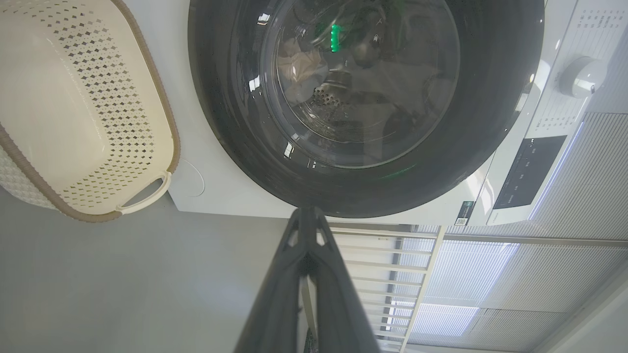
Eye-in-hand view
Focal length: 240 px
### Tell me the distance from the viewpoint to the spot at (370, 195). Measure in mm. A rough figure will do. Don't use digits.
Four hundred fifteen millimetres.

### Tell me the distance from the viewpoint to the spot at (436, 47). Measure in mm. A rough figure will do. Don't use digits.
Three hundred nineteen millimetres.

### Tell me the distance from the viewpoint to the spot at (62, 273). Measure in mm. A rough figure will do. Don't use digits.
Three hundred forty-two millimetres.

